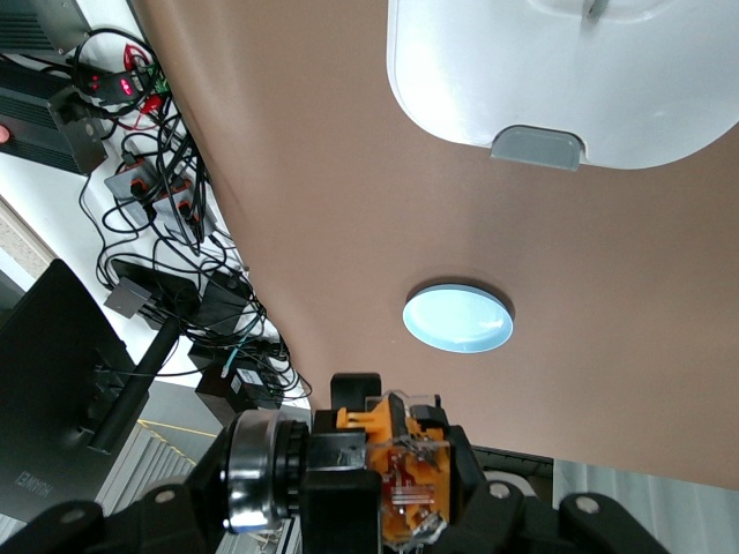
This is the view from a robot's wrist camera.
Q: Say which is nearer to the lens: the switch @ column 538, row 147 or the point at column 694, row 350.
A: It looks like the switch @ column 538, row 147 is nearer.
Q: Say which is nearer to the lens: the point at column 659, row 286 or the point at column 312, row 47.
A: It looks like the point at column 312, row 47 is nearer.
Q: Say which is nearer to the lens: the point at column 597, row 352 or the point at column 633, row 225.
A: It looks like the point at column 633, row 225 is nearer.
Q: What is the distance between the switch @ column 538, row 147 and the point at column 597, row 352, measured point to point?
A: Estimated: 55.2 centimeters.
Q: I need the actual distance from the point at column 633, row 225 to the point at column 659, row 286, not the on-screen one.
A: Around 12.9 centimeters.
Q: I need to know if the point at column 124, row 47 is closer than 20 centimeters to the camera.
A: no
